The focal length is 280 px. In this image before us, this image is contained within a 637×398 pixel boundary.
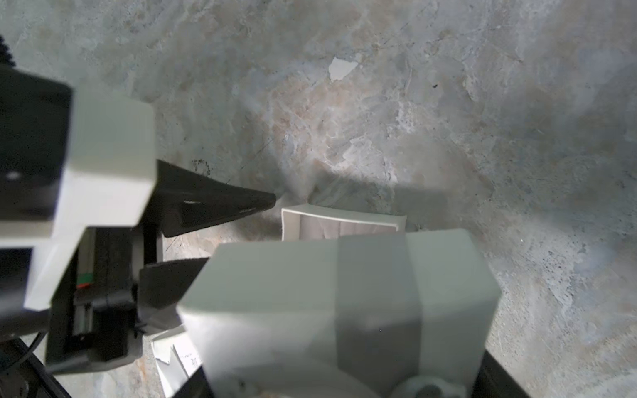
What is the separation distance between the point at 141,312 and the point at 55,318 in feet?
0.09

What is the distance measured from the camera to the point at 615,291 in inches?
5.23

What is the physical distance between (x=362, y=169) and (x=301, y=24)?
0.11 meters

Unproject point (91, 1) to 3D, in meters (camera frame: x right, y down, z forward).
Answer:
(-0.216, -0.178, 0.286)

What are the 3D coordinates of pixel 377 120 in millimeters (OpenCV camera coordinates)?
(40, -48, 179)

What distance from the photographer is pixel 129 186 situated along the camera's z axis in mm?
86

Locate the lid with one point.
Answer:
[341,300]

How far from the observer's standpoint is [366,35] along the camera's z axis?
0.18 m

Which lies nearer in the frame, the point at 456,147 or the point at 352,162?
the point at 456,147

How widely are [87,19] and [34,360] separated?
339 millimetres

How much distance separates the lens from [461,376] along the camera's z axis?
64 mm

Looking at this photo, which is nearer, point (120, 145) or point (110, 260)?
point (120, 145)

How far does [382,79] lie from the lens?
176 millimetres

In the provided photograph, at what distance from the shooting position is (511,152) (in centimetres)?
14.9

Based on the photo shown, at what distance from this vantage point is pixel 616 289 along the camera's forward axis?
0.13 meters

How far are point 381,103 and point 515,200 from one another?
96mm

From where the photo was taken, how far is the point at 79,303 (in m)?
0.13

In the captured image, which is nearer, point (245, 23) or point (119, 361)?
point (119, 361)
